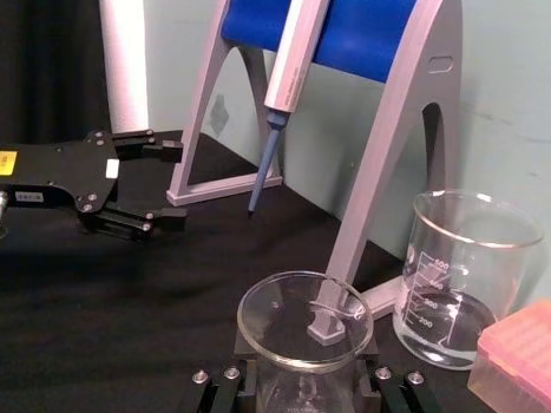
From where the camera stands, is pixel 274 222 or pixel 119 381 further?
pixel 274 222

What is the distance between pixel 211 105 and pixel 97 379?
0.575 meters

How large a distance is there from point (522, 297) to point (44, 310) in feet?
1.336

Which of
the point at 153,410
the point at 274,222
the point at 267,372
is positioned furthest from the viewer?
the point at 274,222

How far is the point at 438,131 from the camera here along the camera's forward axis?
36.8cm

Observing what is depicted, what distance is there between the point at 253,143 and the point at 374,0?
1.336 ft

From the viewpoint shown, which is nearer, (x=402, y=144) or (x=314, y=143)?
(x=402, y=144)

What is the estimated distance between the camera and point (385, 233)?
52.6 centimetres

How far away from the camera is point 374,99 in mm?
504

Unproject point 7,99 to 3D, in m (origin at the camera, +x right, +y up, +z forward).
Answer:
(-0.524, 0.209, 0.903)

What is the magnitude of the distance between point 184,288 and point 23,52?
71.3 centimetres

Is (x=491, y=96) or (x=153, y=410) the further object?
(x=491, y=96)

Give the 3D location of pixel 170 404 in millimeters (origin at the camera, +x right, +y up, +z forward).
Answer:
(-71, -134, 320)

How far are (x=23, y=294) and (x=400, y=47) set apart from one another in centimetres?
37.2

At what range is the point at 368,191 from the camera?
34.5 centimetres

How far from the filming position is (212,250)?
495mm

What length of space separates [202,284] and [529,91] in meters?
0.326

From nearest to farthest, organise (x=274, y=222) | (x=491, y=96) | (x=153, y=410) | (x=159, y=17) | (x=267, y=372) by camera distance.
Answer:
1. (x=267, y=372)
2. (x=153, y=410)
3. (x=491, y=96)
4. (x=274, y=222)
5. (x=159, y=17)

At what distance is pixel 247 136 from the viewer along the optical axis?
0.748 metres

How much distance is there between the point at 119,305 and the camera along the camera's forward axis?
40.6cm

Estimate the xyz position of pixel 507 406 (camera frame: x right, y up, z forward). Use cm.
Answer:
(16.1, -13.9, 32.2)

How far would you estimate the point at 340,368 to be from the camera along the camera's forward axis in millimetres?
141

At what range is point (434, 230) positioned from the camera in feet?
1.080
